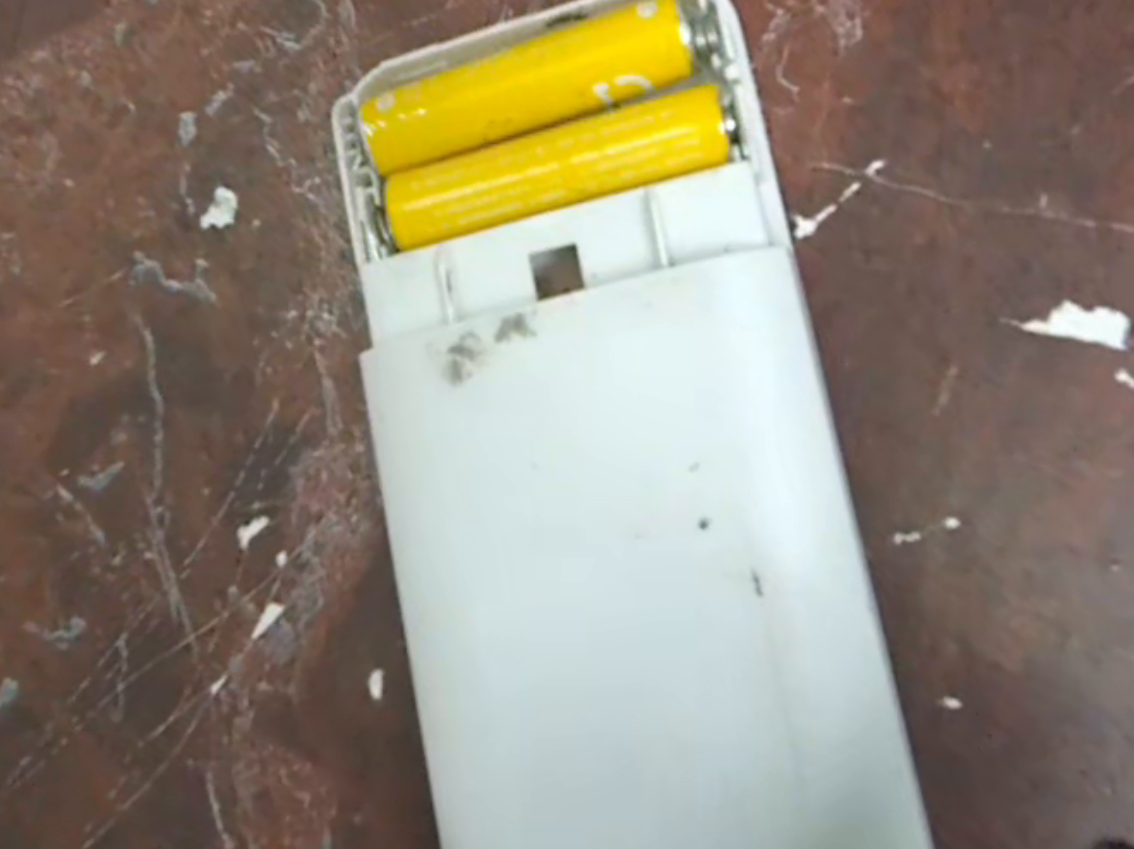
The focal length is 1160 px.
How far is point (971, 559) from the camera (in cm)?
13.7
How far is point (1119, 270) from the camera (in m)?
0.14
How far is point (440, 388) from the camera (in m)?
0.14
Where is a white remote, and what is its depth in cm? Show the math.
Location: (666, 657)
Opposite edges: (416, 685), (870, 585)
Apparent size = sqrt((870 - 416)^2 + (685 - 585)^2) = 465 px
True size: about 5.3 cm
Distance from the camera = focal length * true size / apparent size = 1160 * 5.3 / 465 = 13.2 cm
